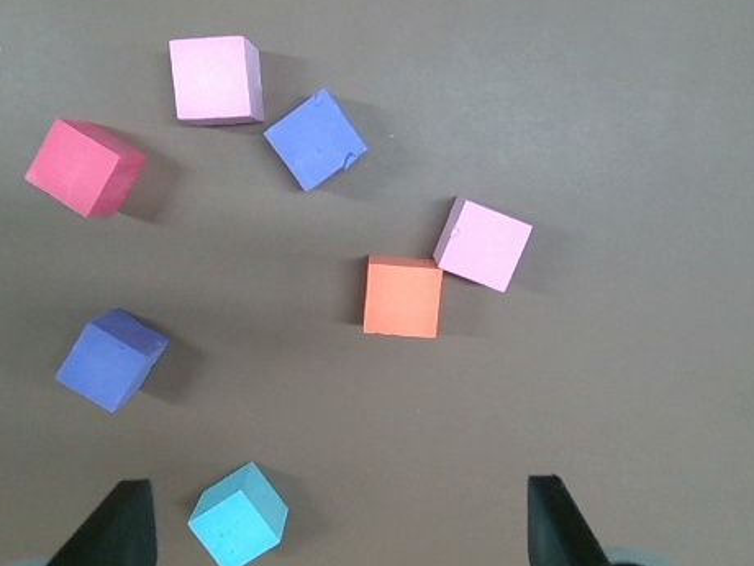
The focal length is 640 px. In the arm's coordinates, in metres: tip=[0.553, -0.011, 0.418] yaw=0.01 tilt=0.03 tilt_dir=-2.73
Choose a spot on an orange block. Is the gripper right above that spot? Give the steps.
Orange block: pixel (404, 287)
Where the gripper would land: (378, 270)
Error right in the image ≈ 0.021 m
Error up in the image ≈ -0.015 m
Image right, in the arm's axes = (cos(yaw), sin(yaw)) = (cos(0.01), sin(0.01)) = (1.000, 0.010)
Image up, in the arm's axes = (-sin(yaw), cos(yaw)) = (-0.010, 1.000)
Move = error right × image right + error up × image up = 0.021 × (1.000, 0.010) + (-0.015) × (-0.010, 1.000) = (0.021, -0.015) m
New position = tip + move = (0.553, -0.011) + (0.021, -0.015) = (0.574, -0.026) m
Length of the move = √(0.021² + (-0.015)²) = 0.026 m
Lined up (within 0.02 m)? 0.026 ≥ 0.02, so no
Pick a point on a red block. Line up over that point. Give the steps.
Red block: pixel (82, 164)
Where the gripper would land: (378, 270)
Error right in the image ≈ -0.238 m
Error up in the image ≈ 0.090 m
Image right, in the arm's axes = (cos(yaw), sin(yaw)) = (cos(0.01), sin(0.01)) = (1.000, 0.010)
Image up, in the arm's axes = (-sin(yaw), cos(yaw)) = (-0.010, 1.000)
Move = error right × image right + error up × image up = -0.238 × (1.000, 0.010) + 0.090 × (-0.010, 1.000) = (-0.239, 0.088) m
New position = tip + move = (0.553, -0.011) + (-0.239, 0.088) = (0.314, 0.077) m
Length of the move = √((-0.239)² + 0.088²) = 0.255 m
Lined up already (within 0.02 m)? 0.255 ≥ 0.02, so no
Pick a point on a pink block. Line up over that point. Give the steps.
Pink block: pixel (481, 246)
Where the gripper would land: (378, 270)
Error right in the image ≈ 0.084 m
Error up in the image ≈ 0.018 m
Image right, in the arm's axes = (cos(yaw), sin(yaw)) = (cos(0.01), sin(0.01)) = (1.000, 0.010)
Image up, in the arm's axes = (-sin(yaw), cos(yaw)) = (-0.010, 1.000)
Move = error right × image right + error up × image up = 0.084 × (1.000, 0.010) + 0.018 × (-0.010, 1.000) = (0.084, 0.019) m
New position = tip + move = (0.553, -0.011) + (0.084, 0.019) = (0.637, 0.008) m
Length of the move = √(0.084² + 0.019²) = 0.086 m
Lined up already (within 0.02 m)? 0.086 ≥ 0.02, so no
